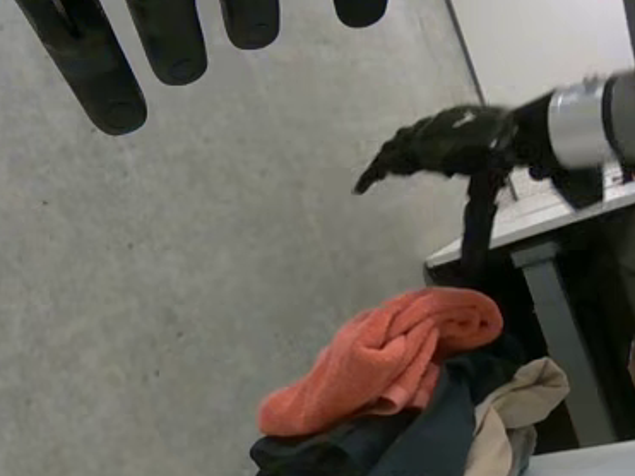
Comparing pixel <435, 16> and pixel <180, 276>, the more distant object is pixel <435, 16>.
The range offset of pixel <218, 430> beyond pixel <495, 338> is 0.340 meters.
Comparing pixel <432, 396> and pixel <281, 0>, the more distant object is pixel <281, 0>.
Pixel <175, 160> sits 1.094 meters from the camera.
